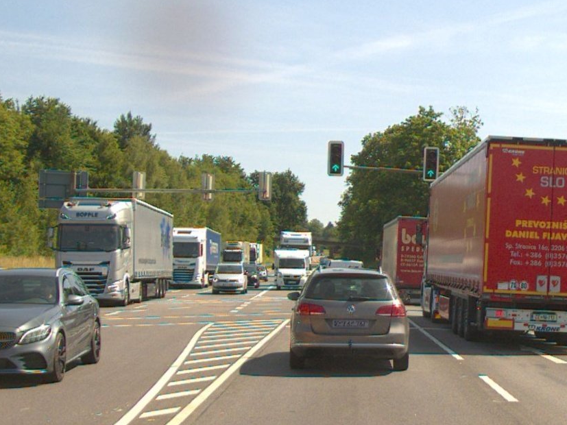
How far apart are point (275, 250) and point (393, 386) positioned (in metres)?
59.4

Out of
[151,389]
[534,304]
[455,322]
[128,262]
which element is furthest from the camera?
[128,262]

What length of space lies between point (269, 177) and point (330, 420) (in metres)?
45.3

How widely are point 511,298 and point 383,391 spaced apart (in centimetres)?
804

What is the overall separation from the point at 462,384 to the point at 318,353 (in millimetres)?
2089

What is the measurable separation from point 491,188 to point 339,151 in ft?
83.1

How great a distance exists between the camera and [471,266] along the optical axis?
23.3 m

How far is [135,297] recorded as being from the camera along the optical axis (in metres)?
44.7

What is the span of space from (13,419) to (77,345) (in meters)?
4.57

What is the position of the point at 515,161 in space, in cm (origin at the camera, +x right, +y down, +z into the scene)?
(441, -93, 2084)

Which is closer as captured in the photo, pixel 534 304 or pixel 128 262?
pixel 534 304

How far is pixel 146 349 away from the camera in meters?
21.1

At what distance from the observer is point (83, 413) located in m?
11.8

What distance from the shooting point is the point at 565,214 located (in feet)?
68.1

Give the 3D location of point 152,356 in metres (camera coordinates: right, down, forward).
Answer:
(-2.26, 2.39, 19.43)

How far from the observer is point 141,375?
15.7 metres

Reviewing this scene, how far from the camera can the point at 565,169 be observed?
20799 millimetres

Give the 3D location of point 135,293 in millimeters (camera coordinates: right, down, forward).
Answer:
(-5854, 3062, 44634)

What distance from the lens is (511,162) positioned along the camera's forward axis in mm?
20870

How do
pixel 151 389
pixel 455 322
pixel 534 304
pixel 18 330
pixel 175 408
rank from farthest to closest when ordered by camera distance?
pixel 455 322, pixel 534 304, pixel 18 330, pixel 151 389, pixel 175 408

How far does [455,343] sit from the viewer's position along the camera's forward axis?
22417 mm

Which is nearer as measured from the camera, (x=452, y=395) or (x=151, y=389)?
(x=452, y=395)

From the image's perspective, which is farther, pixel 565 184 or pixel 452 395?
pixel 565 184
